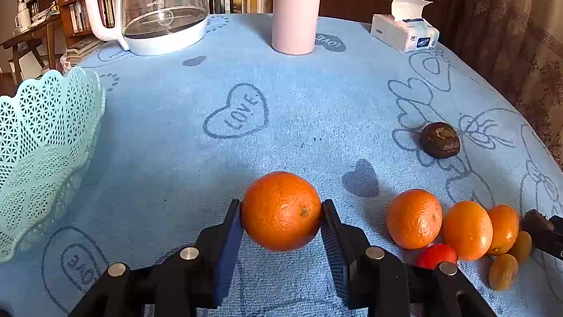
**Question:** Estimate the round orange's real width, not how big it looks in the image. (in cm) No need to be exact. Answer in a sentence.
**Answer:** It measures about 4 cm.

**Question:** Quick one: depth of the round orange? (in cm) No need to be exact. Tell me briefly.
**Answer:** About 10 cm from the camera.

